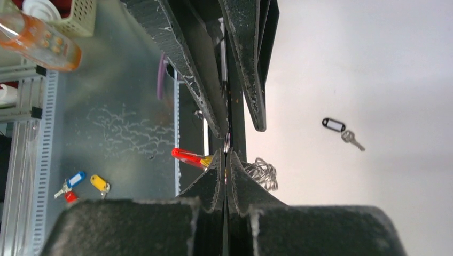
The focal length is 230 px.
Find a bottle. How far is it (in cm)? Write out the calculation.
Position in the image: (30, 38)
Endpoints: (30, 59), (46, 24)
Span in pixels = sqrt((46 - 30)^2 + (59 - 24)^2) = 38 px
Actual span ≈ 8.6 cm
Depth = focal length * actual span / span in pixels = 230 * 8.6 / 38 = 52.1 cm
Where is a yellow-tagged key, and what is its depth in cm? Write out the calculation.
Position in the image: (99, 183)
Endpoints: (94, 174), (106, 192)
Span in pixels = sqrt((106 - 94)^2 + (192 - 174)^2) = 22 px
Actual span ≈ 5.4 cm
Depth = focal length * actual span / span in pixels = 230 * 5.4 / 22 = 56.5 cm
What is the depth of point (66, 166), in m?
0.57
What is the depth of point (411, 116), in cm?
47.0
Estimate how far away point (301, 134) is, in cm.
49.9
